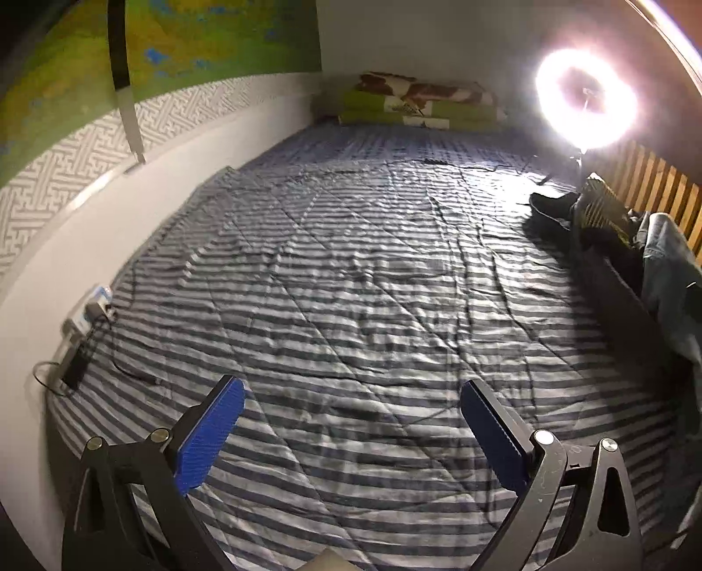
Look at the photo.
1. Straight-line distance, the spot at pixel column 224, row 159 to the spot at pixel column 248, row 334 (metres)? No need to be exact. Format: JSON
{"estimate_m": 0.78}
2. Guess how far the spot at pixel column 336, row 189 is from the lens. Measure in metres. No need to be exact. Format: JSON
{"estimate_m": 0.61}
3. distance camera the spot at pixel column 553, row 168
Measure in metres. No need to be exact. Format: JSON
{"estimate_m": 0.73}
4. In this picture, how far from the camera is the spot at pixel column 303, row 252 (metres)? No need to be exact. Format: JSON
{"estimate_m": 0.44}
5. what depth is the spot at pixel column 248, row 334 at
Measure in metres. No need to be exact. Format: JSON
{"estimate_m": 0.33}
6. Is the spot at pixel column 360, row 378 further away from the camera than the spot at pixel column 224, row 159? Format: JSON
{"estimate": false}
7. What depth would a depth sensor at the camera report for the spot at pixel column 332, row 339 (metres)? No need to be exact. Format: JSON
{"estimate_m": 0.32}
